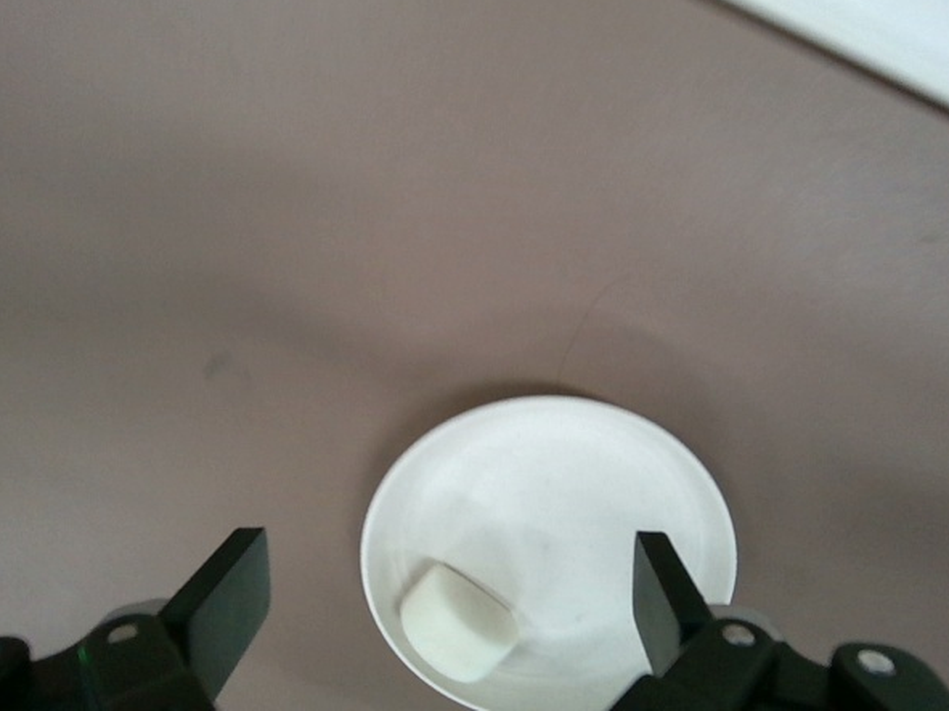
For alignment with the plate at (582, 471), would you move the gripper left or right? right
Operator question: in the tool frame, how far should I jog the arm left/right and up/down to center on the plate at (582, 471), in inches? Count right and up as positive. 2.3, -1.0
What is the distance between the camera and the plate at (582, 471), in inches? 13.0
